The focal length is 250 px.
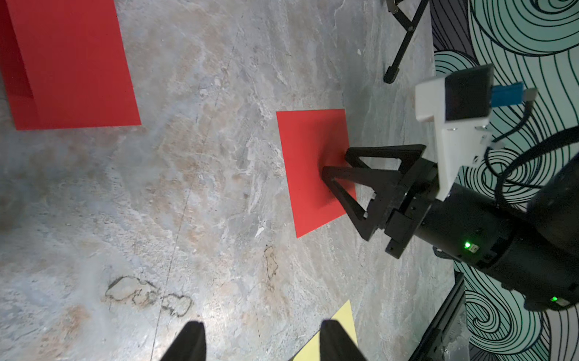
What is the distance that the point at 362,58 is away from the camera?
369 millimetres

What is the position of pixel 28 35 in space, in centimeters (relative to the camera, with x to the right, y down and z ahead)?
(-13.7, -7.1, 11.9)

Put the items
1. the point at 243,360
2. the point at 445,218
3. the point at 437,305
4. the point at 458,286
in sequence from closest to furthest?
the point at 243,360, the point at 445,218, the point at 437,305, the point at 458,286

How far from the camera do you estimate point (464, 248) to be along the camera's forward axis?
0.234 metres

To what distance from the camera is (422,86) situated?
0.714 ft

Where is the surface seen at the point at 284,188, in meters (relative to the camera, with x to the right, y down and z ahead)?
(-0.007, 0.008, 0.247)

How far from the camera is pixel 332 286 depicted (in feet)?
0.968

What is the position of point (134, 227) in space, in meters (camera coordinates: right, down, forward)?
(-0.100, 0.028, 0.150)

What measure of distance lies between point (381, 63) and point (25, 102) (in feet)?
1.375

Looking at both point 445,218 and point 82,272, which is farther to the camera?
point 445,218

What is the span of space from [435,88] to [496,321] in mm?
703

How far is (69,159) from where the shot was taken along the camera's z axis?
129mm

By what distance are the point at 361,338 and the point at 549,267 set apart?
208 millimetres

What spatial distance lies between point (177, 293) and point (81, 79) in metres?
0.140

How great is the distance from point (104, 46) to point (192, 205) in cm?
10.9

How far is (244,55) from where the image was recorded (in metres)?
0.223

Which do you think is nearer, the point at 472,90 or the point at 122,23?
the point at 122,23

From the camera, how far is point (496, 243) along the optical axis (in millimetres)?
226

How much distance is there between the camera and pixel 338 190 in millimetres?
282

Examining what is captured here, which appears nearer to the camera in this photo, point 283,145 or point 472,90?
point 472,90

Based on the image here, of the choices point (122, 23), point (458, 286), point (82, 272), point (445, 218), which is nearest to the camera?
point (82, 272)

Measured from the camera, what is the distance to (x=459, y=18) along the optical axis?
601mm

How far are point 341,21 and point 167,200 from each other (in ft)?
0.987
